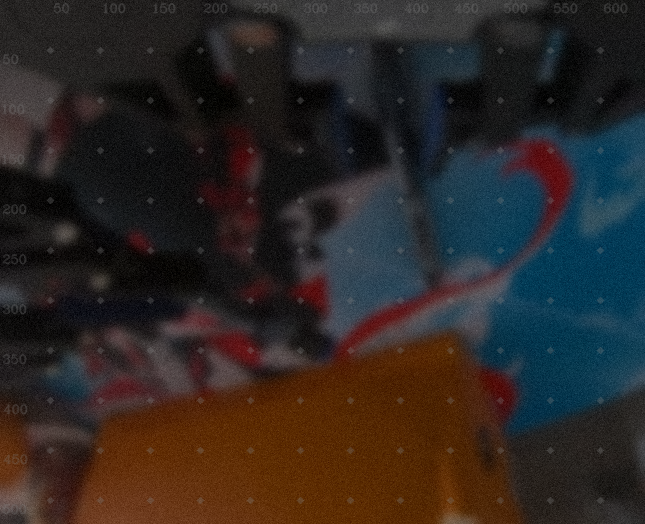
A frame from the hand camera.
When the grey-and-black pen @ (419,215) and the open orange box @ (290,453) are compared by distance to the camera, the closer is the grey-and-black pen.
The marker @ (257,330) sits 192mm from the camera.
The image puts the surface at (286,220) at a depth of 192mm.
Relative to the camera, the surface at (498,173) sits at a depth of 168mm.
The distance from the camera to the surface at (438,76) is 141mm.
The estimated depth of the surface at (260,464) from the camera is 218mm.
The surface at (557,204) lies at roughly 174mm from the camera.
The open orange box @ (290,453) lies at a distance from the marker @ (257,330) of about 71mm.
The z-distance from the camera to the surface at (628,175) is 159mm.
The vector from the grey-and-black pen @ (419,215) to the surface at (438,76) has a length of 59mm.
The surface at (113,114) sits 163mm from the camera.
